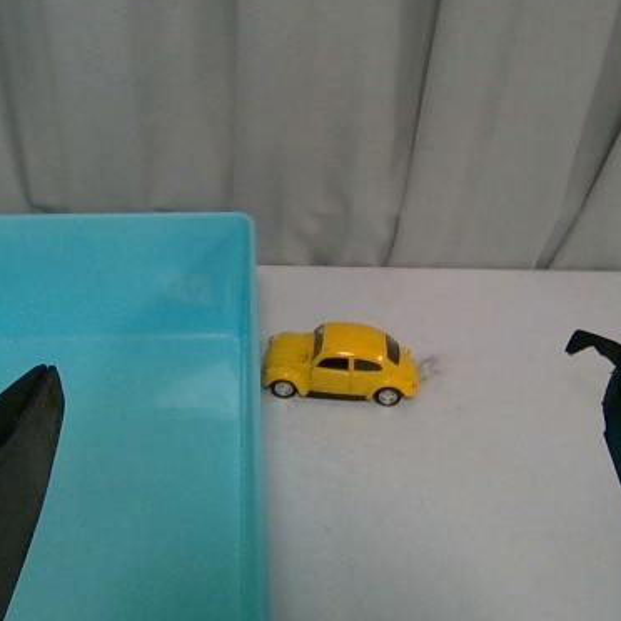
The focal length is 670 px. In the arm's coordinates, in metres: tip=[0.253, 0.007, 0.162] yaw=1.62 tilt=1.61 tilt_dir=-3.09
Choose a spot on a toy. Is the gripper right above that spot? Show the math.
Toy: at (339, 361)
Where the gripper would land: below the image
Offset right in the image: about 0.048 m
Offset up in the image: about 0.262 m
Image right, in the arm's axes = (cos(yaw), sin(yaw)) = (cos(1.62), sin(1.62)) = (-0.049, 0.999)
Image up, in the arm's axes = (-sin(yaw), cos(yaw)) = (-0.999, -0.049)
Move = offset right * image right + offset up * image up = 0.048 * (-0.049, 0.999) + 0.262 * (-0.999, -0.049) = (-0.264, 0.035) m
New position = tip + move = (0.253, 0.007) + (-0.264, 0.035) = (-0.011, 0.042) m
Distance to move = sqrt((-0.264)^2 + 0.035^2) = 0.266 m
Lined up (within 0.02 m)? 0.266 >= 0.02, so no
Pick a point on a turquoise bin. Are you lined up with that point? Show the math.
Turquoise bin: at (181, 463)
Where the gripper would land: below the image
Offset right in the image: about -0.050 m
Offset up in the image: about 0.208 m
Image right, in the arm's axes = (cos(yaw), sin(yaw)) = (cos(1.62), sin(1.62)) = (-0.049, 0.999)
Image up, in the arm's axes = (-sin(yaw), cos(yaw)) = (-0.999, -0.049)
Move = offset right * image right + offset up * image up = -0.050 * (-0.049, 0.999) + 0.208 * (-0.999, -0.049) = (-0.205, -0.060) m
New position = tip + move = (0.253, 0.007) + (-0.205, -0.060) = (0.048, -0.053) m
Distance to move = sqrt((-0.205)^2 + (-0.060)^2) = 0.214 m
Lined up (within 0.02 m)? 0.214 >= 0.02, so no
